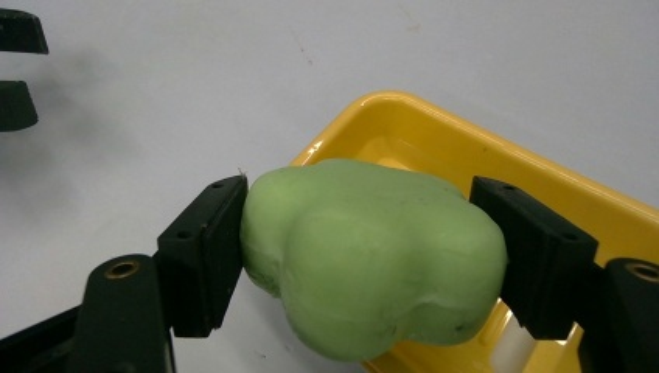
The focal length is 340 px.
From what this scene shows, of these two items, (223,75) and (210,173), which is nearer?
(210,173)

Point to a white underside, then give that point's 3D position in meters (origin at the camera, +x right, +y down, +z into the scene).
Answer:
[512, 348], at (0.063, 0.056, 0.116)

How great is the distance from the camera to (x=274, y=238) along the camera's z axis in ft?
0.252

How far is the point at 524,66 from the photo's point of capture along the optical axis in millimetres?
189

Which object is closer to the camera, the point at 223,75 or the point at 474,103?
the point at 474,103

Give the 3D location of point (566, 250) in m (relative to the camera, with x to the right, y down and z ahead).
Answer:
(0.045, 0.012, 0.064)

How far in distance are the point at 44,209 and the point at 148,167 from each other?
5.9 centimetres

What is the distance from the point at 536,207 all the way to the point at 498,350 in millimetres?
67

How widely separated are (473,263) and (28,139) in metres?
0.266

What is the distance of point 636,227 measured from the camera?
106 millimetres

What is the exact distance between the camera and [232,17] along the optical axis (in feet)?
0.817

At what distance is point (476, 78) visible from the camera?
0.188 meters

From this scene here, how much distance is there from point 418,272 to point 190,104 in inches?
7.37

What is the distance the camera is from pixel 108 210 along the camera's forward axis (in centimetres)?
17.6

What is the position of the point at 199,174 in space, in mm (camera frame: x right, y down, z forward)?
(-69, -6, 179)

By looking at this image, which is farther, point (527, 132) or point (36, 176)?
point (36, 176)

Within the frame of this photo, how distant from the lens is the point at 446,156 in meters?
0.139

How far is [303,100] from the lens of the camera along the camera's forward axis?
19.7cm
